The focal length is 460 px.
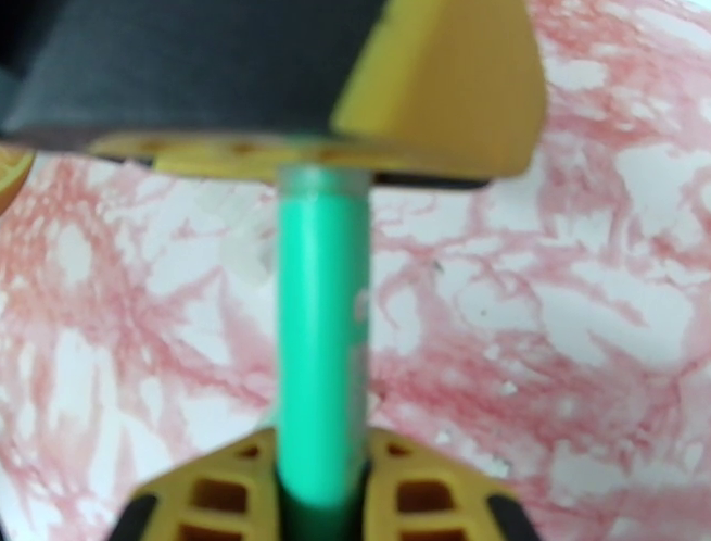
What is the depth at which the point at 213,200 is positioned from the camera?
304mm

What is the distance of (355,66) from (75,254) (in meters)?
0.381

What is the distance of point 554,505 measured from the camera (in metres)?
0.160

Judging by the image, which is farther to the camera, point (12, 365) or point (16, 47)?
point (12, 365)

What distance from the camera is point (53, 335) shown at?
0.976 ft

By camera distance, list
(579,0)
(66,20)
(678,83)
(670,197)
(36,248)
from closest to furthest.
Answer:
(66,20) → (670,197) → (678,83) → (579,0) → (36,248)

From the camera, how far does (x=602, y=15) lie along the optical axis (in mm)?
281

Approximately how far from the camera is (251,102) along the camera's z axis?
3.4cm

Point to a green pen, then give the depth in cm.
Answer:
[319, 352], 6.2 cm

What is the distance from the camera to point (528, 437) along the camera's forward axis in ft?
0.587

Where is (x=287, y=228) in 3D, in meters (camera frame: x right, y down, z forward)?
(-0.009, -0.006, 0.062)

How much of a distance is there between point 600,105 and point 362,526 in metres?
0.279

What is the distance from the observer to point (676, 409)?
0.158 m

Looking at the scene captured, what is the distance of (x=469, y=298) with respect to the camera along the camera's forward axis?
219mm

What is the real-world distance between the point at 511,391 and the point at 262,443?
0.144 m

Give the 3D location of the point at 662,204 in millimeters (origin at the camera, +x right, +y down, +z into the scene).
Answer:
(172, -32, 204)

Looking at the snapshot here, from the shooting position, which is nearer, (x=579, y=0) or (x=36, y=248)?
(x=579, y=0)

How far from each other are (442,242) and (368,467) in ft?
0.580
